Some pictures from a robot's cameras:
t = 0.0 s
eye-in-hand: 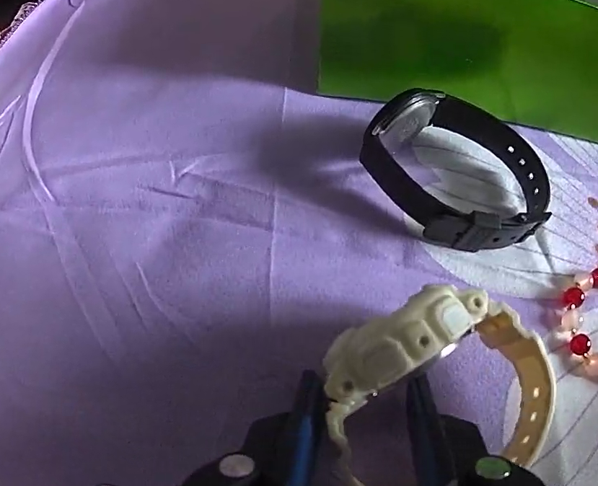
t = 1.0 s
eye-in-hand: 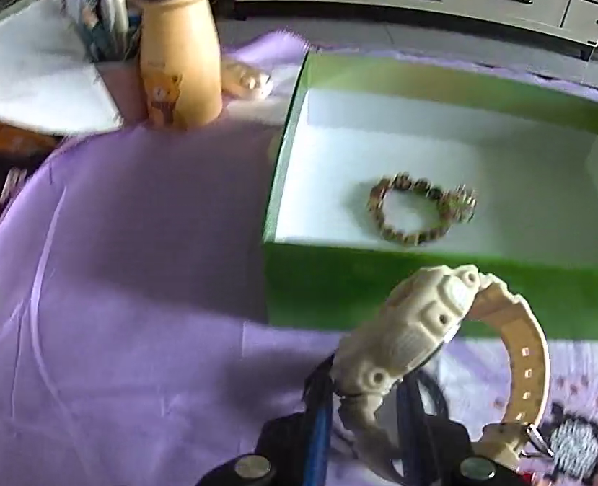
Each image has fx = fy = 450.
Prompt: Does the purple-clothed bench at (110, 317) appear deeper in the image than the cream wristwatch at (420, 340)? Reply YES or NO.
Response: YES

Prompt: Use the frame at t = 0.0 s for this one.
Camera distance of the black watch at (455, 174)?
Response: About 0.17 m

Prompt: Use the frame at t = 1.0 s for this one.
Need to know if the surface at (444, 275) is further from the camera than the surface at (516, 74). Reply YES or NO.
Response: NO

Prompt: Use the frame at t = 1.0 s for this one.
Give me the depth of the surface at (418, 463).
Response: About 0.08 m

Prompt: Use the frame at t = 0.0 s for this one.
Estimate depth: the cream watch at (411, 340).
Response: About 0.10 m

